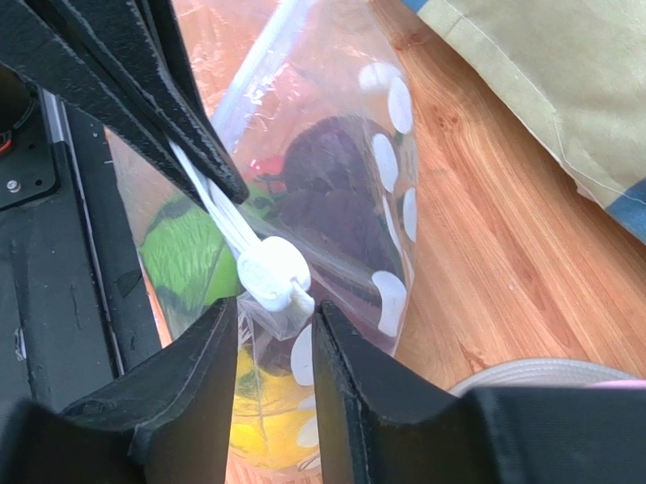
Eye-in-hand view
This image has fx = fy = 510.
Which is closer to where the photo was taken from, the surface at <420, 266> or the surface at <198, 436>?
the surface at <198, 436>
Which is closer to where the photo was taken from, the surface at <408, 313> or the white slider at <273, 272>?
the white slider at <273, 272>
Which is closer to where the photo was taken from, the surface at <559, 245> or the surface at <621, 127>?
the surface at <621, 127>
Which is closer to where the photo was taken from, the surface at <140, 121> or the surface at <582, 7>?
the surface at <140, 121>
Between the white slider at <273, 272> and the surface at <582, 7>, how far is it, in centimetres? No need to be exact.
Somewhere around 30 centimetres.
